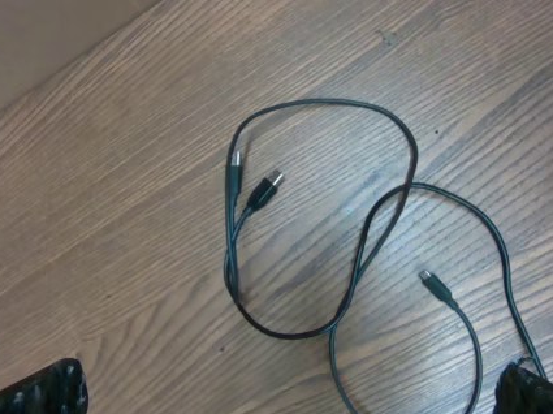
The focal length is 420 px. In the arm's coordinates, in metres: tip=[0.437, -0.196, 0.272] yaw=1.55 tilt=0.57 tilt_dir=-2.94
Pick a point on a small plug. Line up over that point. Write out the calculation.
Small plug: pixel (264, 190)
Going straight down, the gripper lands at: (338, 304)
Gap right in the image ~ -0.065 m
Gap up in the image ~ 0.099 m
Image right, in the arm's axes = (cos(yaw), sin(yaw)) = (cos(1.55), sin(1.55)) = (0.021, 1.000)
Image up, in the arm's axes = (-sin(yaw), cos(yaw)) = (-1.000, 0.021)
Move = gap right * image right + gap up * image up = -0.065 * (0.021, 1.000) + 0.099 * (-1.000, 0.021) = (-0.100, -0.063) m
New position = tip + move = (0.437, -0.196) + (-0.100, -0.063) = (0.337, -0.259) m
Length of the move = sqrt((-0.100)**2 + (-0.063)**2) = 0.118 m
Lined up before the move (within 0.02 m)? 0.118 >= 0.02, so no
